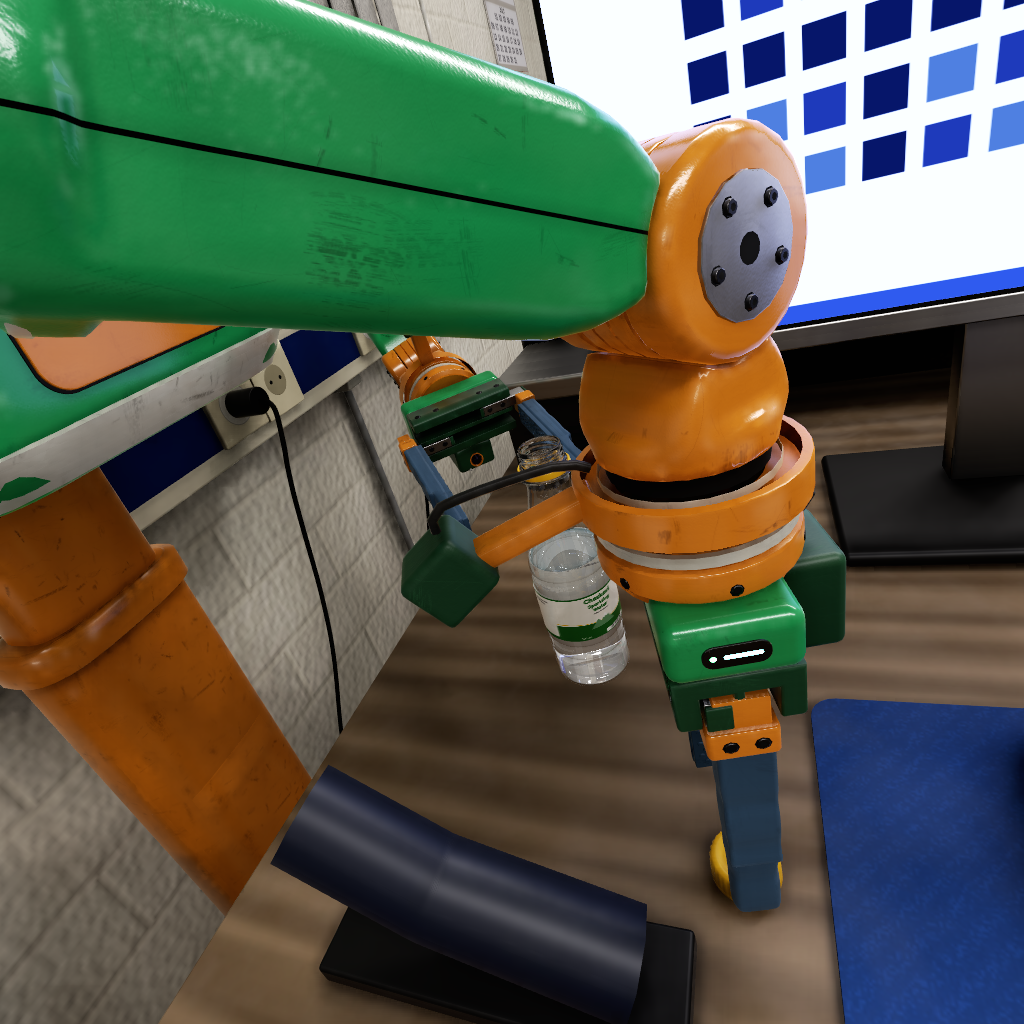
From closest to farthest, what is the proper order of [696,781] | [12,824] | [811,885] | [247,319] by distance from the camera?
[247,319] < [811,885] < [696,781] < [12,824]

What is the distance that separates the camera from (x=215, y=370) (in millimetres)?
383

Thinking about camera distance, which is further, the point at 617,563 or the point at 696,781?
the point at 696,781

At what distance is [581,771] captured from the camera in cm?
35.8

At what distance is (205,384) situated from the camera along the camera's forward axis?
379 mm

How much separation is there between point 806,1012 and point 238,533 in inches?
31.15

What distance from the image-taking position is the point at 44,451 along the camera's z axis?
0.947 feet

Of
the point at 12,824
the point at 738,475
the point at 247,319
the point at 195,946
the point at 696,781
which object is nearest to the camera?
the point at 247,319

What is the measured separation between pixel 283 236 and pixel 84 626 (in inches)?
19.61

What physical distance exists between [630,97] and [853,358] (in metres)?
0.489

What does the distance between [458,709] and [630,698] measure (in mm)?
119

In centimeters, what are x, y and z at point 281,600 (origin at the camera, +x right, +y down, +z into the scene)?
(-34.0, 13.1, 90.5)

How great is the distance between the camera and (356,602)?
1067mm

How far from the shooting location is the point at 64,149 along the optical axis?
0.071 meters

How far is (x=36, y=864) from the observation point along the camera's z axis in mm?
591

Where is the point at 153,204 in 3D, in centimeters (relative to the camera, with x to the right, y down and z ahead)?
(-4.6, -4.0, 7.9)

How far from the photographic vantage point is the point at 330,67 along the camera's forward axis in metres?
0.085

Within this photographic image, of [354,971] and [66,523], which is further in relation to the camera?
[66,523]

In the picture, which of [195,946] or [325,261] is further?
[195,946]

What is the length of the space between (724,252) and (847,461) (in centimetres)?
48.3

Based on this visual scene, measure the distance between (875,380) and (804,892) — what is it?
1.949 ft

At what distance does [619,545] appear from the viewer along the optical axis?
172 millimetres

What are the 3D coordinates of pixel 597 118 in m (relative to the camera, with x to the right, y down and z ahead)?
(0.016, -0.071, 0.111)
